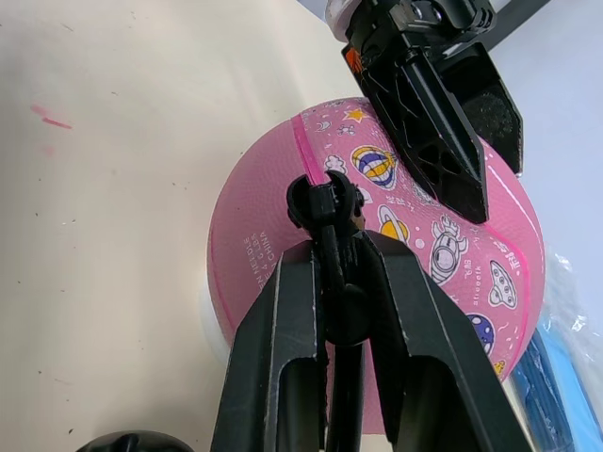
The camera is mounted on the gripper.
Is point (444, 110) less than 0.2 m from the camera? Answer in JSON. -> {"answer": true}
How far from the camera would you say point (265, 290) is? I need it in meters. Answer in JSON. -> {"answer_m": 0.073}
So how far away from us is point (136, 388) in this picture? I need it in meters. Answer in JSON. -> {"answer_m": 0.174}
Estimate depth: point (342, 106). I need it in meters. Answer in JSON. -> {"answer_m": 0.155}
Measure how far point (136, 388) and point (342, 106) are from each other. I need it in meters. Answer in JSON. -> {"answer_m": 0.161}
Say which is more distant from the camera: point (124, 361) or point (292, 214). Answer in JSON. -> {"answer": "point (124, 361)"}
